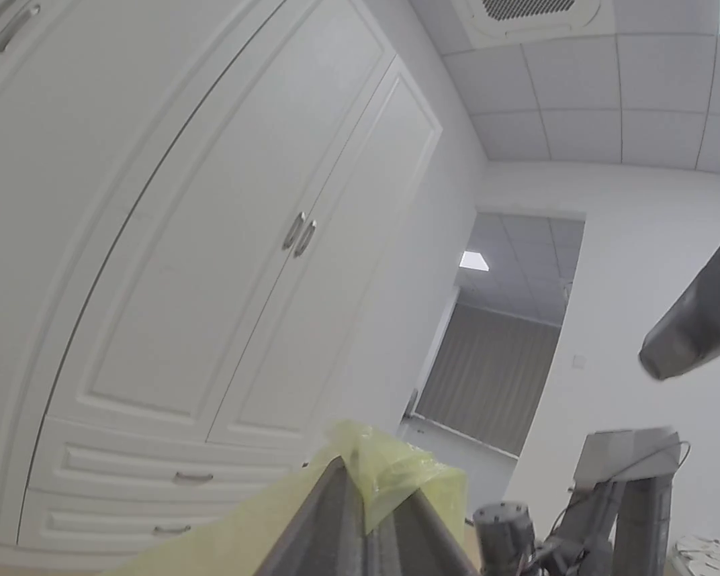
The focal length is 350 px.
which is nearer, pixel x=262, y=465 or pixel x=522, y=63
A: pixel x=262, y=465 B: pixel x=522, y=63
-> A: pixel x=262, y=465
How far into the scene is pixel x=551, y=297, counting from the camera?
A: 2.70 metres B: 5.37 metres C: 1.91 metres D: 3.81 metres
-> B: 5.37 metres
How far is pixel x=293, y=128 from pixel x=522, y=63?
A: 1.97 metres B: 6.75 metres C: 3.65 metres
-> A: 1.97 metres
